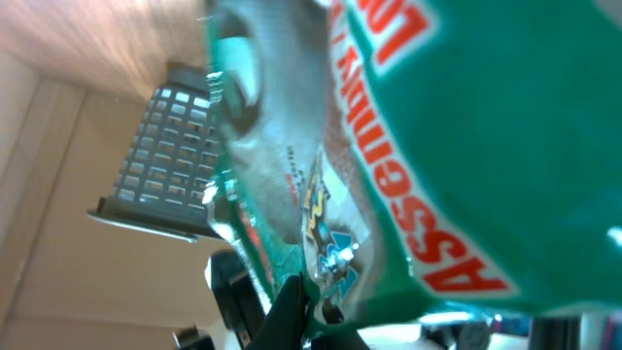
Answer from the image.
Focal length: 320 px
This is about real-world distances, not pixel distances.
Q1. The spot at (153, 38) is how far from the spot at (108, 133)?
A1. 0.537 metres.

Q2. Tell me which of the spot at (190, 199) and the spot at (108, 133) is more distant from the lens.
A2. The spot at (108, 133).

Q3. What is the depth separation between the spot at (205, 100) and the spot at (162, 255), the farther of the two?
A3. 0.376 metres.

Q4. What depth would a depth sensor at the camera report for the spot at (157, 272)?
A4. 0.923 metres.

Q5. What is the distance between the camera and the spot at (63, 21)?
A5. 0.473 metres.

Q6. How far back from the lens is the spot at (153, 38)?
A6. 0.459 metres.

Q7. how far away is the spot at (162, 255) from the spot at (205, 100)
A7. 0.582 metres.

